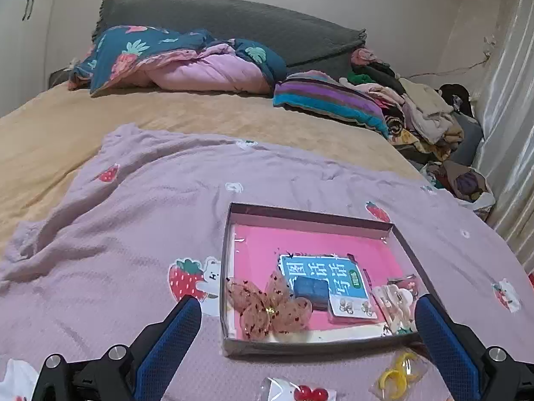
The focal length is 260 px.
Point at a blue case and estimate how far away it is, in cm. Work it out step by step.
Pixel: (312, 292)
Opposite edges: (292, 289), (328, 296)
Apparent size = sqrt((328 - 292)^2 + (296 - 289)^2) = 37 px
Actual size: about 4.5 cm
Distance = focal length * actual size / apparent size = 260 * 4.5 / 37 = 31.6 cm
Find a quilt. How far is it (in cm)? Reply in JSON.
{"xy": [178, 60], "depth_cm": 90.3}
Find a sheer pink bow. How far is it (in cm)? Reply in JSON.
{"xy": [270, 309], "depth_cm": 27.1}
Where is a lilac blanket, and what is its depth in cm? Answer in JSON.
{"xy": [114, 232], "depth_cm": 29.6}
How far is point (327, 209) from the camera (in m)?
0.52
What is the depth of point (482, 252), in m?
0.56
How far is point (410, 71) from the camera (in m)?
2.01
